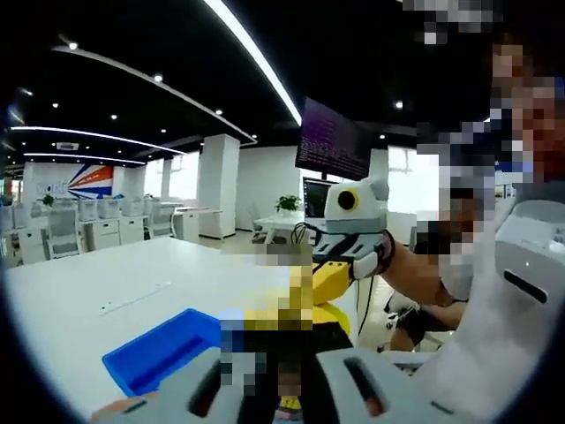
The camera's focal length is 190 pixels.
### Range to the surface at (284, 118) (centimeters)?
365.5

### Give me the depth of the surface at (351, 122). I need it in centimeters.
97.4

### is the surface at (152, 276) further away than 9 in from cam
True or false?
true

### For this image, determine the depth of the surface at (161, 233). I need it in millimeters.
2297

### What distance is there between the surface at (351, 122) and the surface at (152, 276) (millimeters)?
1256

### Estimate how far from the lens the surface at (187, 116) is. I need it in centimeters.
322.4

